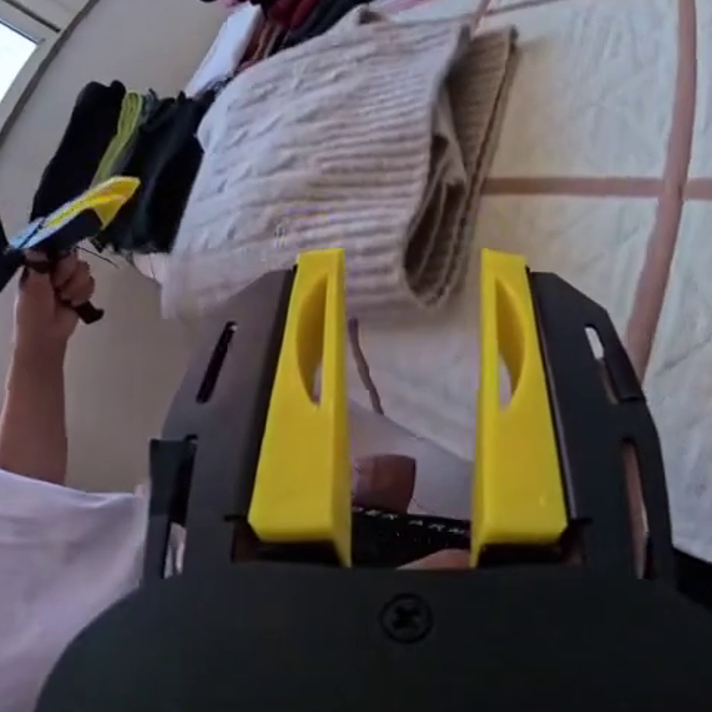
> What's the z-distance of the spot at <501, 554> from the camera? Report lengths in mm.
62
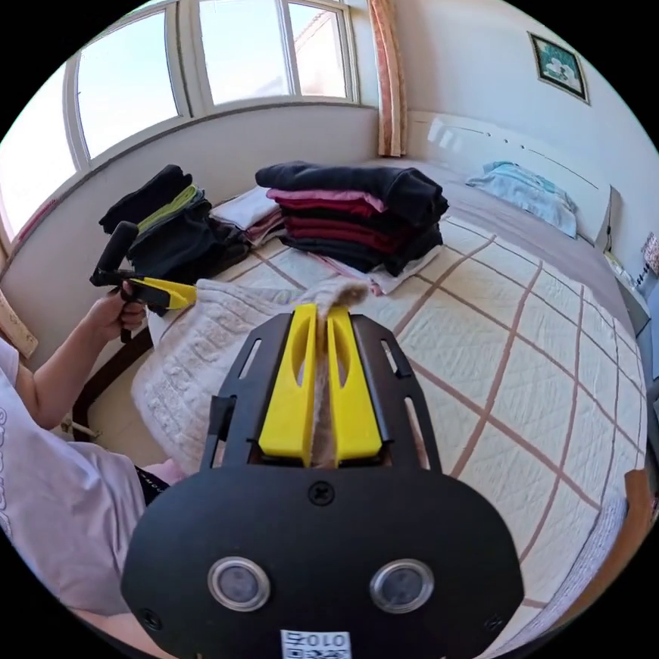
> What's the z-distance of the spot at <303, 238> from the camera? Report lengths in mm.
488
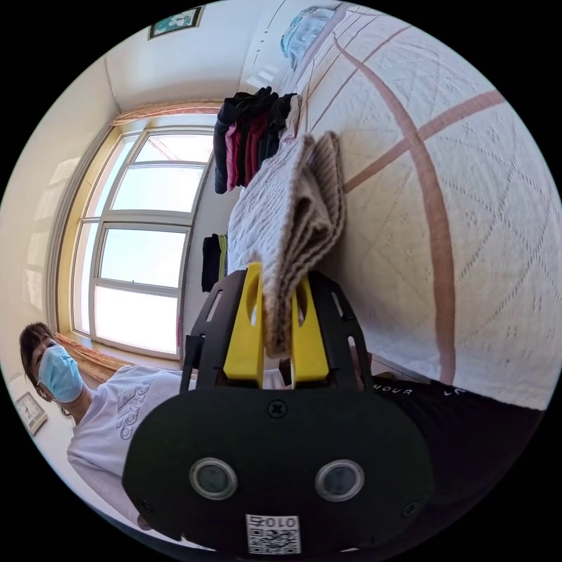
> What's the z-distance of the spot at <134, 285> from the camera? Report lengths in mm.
1362
